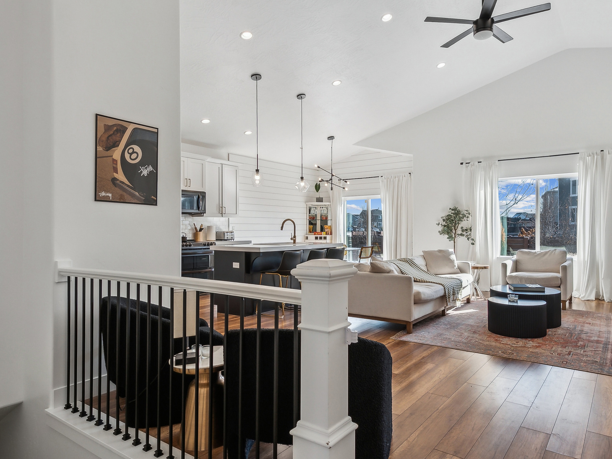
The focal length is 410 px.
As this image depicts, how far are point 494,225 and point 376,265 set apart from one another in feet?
11.6

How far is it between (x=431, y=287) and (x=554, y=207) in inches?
135

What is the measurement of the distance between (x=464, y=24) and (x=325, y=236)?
511 cm

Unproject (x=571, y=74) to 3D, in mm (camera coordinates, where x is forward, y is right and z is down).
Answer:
(6425, 4380, -2557)

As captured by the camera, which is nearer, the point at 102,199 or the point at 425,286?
the point at 102,199

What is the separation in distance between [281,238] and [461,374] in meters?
6.39

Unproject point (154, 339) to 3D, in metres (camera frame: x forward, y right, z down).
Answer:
(2.31, -0.81, 0.60)

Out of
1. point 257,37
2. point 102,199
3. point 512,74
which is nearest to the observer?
point 102,199

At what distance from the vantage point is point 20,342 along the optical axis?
2747 mm

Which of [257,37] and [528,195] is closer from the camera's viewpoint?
[257,37]

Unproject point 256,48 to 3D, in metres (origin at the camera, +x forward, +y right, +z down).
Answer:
(5.01, -0.57, -2.18)

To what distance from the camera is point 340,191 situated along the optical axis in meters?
9.79

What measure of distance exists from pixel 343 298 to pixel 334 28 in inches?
171

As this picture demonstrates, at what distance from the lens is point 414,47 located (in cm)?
558

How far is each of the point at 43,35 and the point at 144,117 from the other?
69cm

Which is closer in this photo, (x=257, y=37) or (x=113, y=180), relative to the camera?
(x=113, y=180)

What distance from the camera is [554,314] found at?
176 inches

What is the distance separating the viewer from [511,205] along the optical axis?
7.23m

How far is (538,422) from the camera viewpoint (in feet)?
7.78

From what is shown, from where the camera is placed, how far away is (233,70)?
5393 mm

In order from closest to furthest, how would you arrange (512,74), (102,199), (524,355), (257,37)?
(102,199)
(524,355)
(257,37)
(512,74)

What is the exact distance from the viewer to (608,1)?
475cm

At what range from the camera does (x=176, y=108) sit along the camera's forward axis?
3.14 metres
